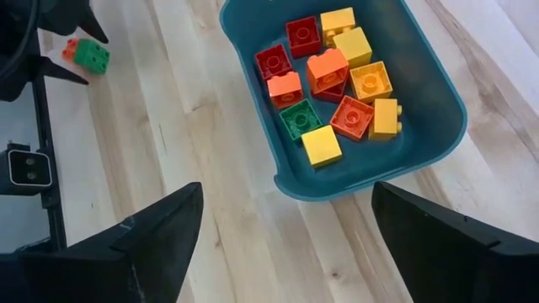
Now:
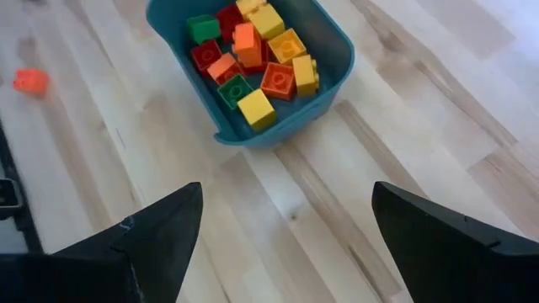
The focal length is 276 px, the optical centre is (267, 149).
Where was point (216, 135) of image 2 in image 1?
[275, 178]
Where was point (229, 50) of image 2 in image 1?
[301, 68]
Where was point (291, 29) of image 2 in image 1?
[381, 63]
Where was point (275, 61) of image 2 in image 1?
[352, 93]
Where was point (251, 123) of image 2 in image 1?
[313, 162]
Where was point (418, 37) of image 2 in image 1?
[530, 101]
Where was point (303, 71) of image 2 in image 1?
[385, 118]
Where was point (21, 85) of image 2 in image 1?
[71, 56]
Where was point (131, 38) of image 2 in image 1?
[192, 28]
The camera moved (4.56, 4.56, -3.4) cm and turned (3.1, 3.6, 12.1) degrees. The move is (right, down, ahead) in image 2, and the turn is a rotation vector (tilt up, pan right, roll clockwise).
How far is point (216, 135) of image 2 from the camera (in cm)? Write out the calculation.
Match in image 1: (275, 178)
Lens distortion: small
With the camera's turn undone = (275, 178) rotated by (-3.1, -3.6, -12.1) degrees = (265, 193)
Shift in y = 193 - 135 = 58 px
Pixels from centre = 193 - 149 = 44 px
Depth = (focal length * move down - pixels from centre * move ahead) / shift = (276 * 4.56 - 44 * (-3.4)) / 58 = (1258.56 - (-149.6)) / 58 = 1408.16 / 58 = 24.3 cm
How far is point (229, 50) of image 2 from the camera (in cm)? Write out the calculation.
Match in image 1: (301, 68)
Lens distortion: small
With the camera's turn undone = (301, 68) rotated by (-3.1, -3.6, -12.1) degrees = (267, 81)
Shift in x = 267 - 229 = 38 px
Pixels from centre = 267 - 267 = 0 px
Depth = (focal length * move right - pixels from centre * move ahead) / shift = (276 * 4.56 - 0 * (-3.4)) / 38 = (1258.56 - 0) / 38 = 1258.56 / 38 = 33.1 cm
